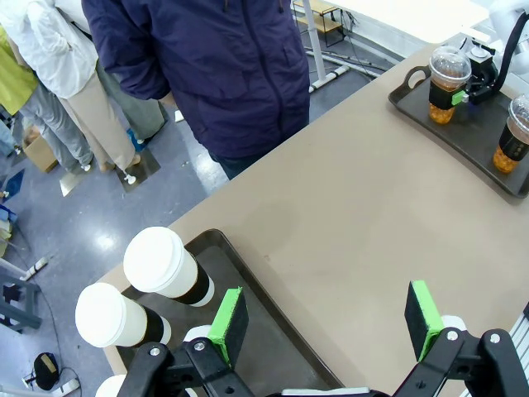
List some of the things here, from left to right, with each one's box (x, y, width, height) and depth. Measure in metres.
- cardboard box: [23, 135, 35, 38]; 2.065 m
- white paper cup: [75, 283, 96, 64]; 0.331 m
- white paper cup: [123, 227, 92, 80]; 0.377 m
- dark gray serving tray: [123, 229, 220, 166]; 0.426 m
- dark gray serving tray: [388, 66, 141, 132]; 0.553 m
- clear plastic cup: [429, 46, 42, 78]; 0.461 m
- clear plastic cup: [493, 94, 36, 80]; 0.420 m

